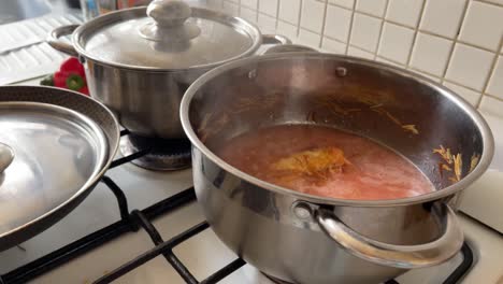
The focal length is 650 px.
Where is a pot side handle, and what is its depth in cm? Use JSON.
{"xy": [394, 251], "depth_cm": 44.1}
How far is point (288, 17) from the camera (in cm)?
82.5
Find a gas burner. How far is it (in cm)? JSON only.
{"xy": [157, 152], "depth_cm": 68.7}
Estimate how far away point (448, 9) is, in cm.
66.1
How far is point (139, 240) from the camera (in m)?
0.597
